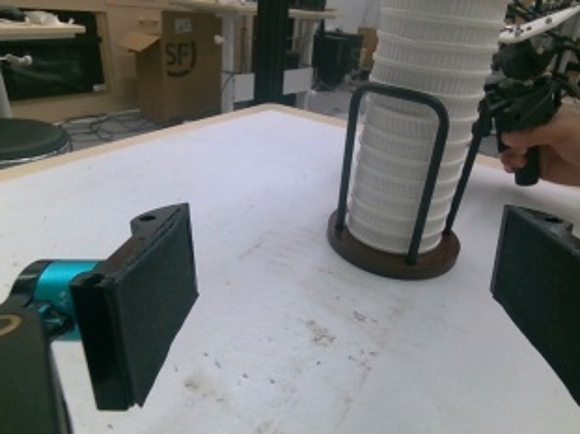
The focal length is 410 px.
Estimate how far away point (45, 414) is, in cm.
4.3
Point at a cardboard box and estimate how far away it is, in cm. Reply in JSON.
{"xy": [178, 54], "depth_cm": 237.7}
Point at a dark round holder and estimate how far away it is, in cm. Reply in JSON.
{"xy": [424, 265], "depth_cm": 29.4}
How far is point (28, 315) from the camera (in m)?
0.063
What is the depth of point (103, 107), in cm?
259.0
